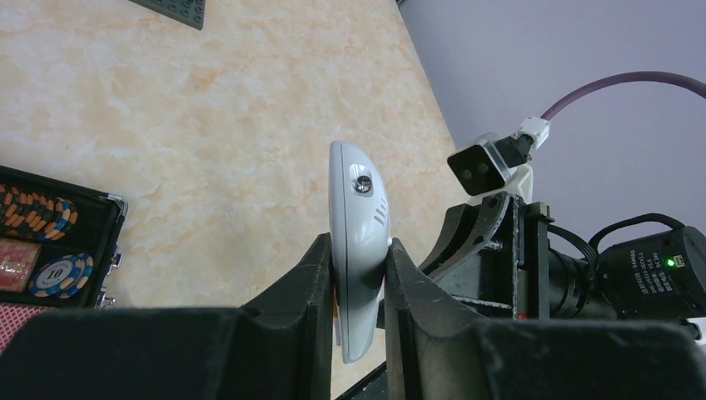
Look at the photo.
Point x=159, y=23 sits 46.1 cm from the camera.
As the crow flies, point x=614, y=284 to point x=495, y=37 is 69.3 cm.
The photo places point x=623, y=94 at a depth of 65.0 cm.
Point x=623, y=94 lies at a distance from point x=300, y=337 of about 79.6 cm.
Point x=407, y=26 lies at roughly 94.0 cm from the camera.
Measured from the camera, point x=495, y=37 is 78.9 cm away.
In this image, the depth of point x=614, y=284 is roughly 25.1 cm.
